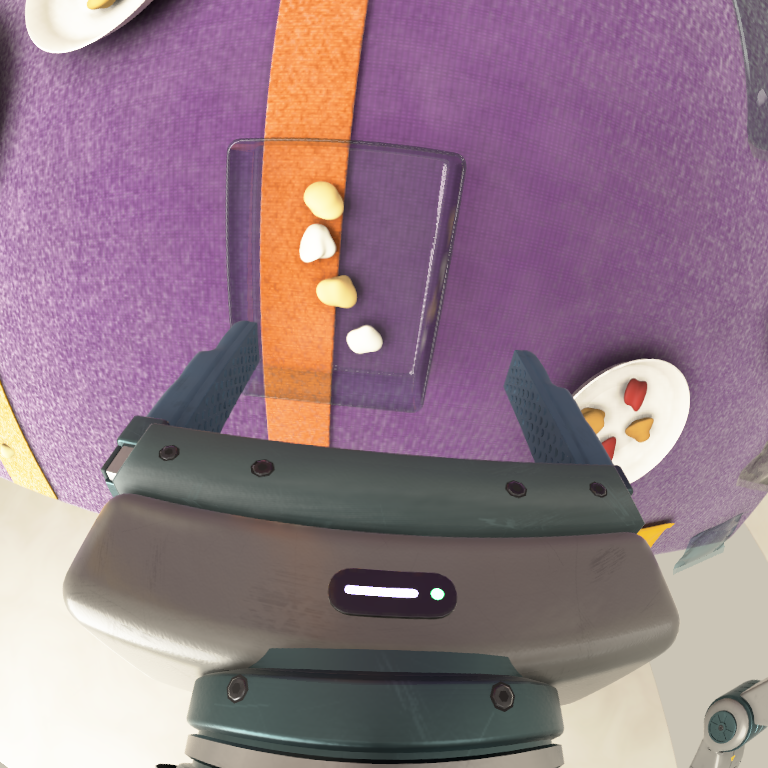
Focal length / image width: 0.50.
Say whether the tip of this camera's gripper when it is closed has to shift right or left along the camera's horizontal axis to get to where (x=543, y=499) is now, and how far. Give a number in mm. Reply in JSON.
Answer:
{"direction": "right", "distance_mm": 32}

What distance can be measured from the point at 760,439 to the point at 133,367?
0.814 metres

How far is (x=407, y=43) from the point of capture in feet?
0.602

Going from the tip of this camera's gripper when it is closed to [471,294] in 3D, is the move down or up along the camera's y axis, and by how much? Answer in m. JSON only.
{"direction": "up", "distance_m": 0.056}

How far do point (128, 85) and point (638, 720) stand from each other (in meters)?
2.095

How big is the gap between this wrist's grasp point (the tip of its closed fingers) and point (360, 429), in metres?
0.199

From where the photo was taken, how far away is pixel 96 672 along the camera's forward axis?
0.843 meters

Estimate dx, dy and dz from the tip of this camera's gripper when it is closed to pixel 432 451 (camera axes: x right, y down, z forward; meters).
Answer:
(0.047, 0.078, 0.204)

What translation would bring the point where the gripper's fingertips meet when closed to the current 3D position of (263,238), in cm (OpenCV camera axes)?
(-8.8, -9.3, 9.2)

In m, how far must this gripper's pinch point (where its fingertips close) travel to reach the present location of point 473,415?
0.202

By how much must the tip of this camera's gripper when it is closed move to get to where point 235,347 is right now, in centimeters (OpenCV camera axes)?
(-5.6, -0.1, -2.9)

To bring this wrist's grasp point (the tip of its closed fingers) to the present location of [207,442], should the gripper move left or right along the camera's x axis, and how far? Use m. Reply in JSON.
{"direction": "left", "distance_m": 0.037}

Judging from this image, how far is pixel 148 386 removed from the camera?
1.089 ft

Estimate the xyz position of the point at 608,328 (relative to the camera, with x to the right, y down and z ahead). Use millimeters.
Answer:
(196, -48, 293)

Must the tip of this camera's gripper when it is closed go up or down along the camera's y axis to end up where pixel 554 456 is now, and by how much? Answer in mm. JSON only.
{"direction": "down", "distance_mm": 36}

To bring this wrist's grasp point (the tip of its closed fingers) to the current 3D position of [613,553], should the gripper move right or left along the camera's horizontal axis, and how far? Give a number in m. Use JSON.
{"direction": "right", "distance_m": 0.042}

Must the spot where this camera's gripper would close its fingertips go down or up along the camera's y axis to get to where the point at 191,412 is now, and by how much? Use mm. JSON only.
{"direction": "down", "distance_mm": 21}

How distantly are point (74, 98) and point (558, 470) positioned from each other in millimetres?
407

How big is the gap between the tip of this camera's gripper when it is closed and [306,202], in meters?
0.140

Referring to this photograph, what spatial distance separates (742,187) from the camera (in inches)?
8.16
